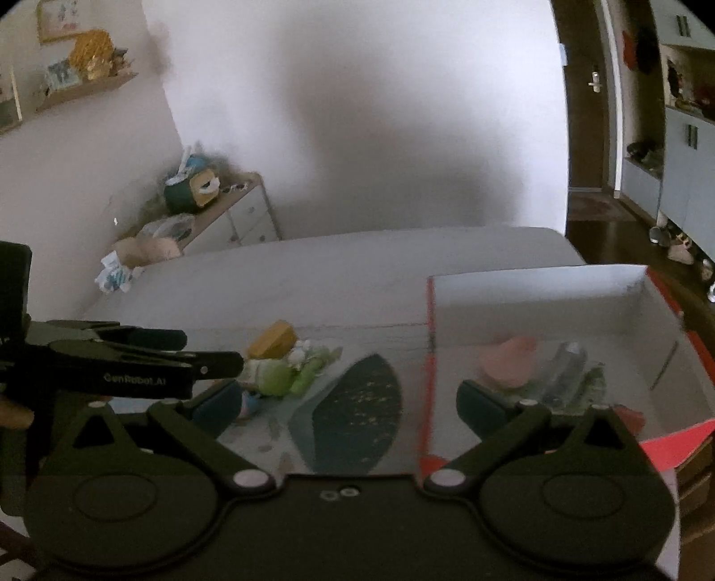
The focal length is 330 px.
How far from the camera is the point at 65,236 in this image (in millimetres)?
732

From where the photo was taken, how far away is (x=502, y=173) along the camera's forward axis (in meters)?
1.105

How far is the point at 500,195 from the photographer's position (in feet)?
3.814

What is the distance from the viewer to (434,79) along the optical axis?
944 mm

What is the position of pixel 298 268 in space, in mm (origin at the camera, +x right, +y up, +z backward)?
(-98, 73, -642)

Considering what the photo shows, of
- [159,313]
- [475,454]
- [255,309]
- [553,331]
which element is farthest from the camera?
[159,313]

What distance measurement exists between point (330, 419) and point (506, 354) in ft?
0.685

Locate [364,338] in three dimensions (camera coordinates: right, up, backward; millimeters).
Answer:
(22, -44, -450)

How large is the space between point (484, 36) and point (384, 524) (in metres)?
1.302

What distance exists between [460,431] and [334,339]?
222 millimetres

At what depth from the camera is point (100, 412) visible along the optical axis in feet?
0.222

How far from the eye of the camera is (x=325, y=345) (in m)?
0.456

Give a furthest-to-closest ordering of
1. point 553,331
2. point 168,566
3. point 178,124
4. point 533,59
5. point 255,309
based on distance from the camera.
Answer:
point 178,124 > point 533,59 > point 255,309 > point 553,331 > point 168,566

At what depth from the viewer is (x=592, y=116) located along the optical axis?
1.868m

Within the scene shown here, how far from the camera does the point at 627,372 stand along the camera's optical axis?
0.284 m

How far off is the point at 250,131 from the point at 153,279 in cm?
75.6

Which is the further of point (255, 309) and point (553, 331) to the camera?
point (255, 309)

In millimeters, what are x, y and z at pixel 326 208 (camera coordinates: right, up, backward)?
(-92, 408, -1351)

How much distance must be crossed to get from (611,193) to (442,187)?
2214 millimetres

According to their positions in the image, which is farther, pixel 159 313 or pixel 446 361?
pixel 159 313

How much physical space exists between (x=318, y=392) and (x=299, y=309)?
18.0 centimetres

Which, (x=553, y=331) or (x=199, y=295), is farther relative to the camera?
(x=199, y=295)

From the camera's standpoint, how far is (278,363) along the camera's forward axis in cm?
38.7
